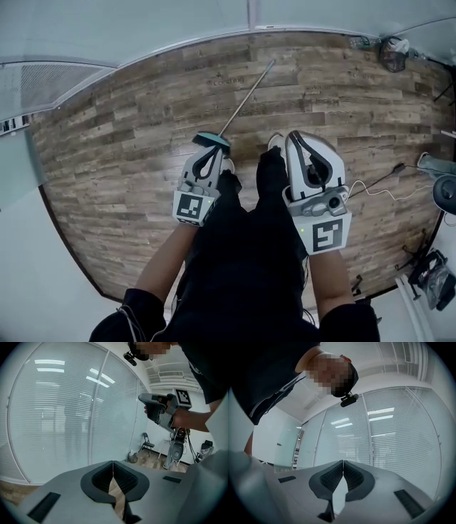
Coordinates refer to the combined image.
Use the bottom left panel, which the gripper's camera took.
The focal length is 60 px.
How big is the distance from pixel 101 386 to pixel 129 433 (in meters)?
1.05

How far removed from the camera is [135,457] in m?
1.33

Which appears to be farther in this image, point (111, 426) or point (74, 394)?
point (111, 426)

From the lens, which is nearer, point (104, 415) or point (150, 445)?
point (104, 415)

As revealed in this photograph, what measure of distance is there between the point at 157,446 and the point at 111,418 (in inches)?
86.93

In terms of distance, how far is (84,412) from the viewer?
1.919 ft

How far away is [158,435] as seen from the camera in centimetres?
183.9

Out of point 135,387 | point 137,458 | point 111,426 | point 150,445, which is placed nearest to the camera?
point 111,426

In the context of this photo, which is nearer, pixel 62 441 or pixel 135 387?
pixel 62 441

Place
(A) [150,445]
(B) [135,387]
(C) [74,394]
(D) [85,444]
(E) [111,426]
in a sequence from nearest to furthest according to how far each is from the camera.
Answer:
(C) [74,394]
(D) [85,444]
(E) [111,426]
(B) [135,387]
(A) [150,445]

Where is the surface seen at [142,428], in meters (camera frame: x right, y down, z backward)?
(0.939, -0.132, -1.741)

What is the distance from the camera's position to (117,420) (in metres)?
0.95

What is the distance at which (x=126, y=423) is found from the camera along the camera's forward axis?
111.6 centimetres

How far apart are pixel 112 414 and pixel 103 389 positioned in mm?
385

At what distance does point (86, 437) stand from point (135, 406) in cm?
119.6

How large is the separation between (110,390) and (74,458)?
42.83 inches

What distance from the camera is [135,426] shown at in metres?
1.38

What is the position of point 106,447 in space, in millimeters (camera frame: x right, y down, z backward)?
(-122, 249, -923)

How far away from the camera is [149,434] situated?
204.5cm

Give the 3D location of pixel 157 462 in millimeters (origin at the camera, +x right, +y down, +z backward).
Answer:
(1318, 893, -1315)

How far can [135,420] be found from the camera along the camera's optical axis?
1311mm

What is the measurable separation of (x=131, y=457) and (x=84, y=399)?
1.46 m

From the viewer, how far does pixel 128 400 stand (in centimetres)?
101.1
